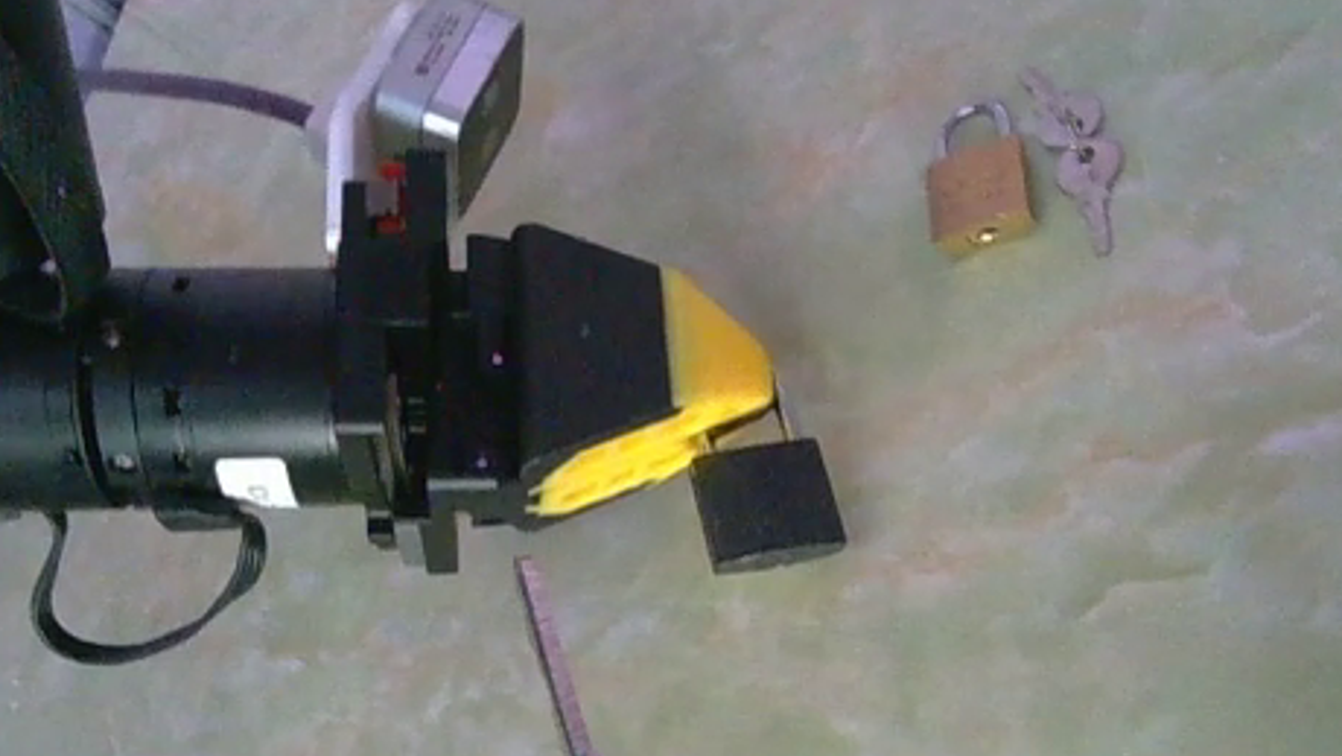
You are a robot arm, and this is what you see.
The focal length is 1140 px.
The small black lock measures 1.3 inches across.
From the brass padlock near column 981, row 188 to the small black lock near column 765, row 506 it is 3.8 inches.
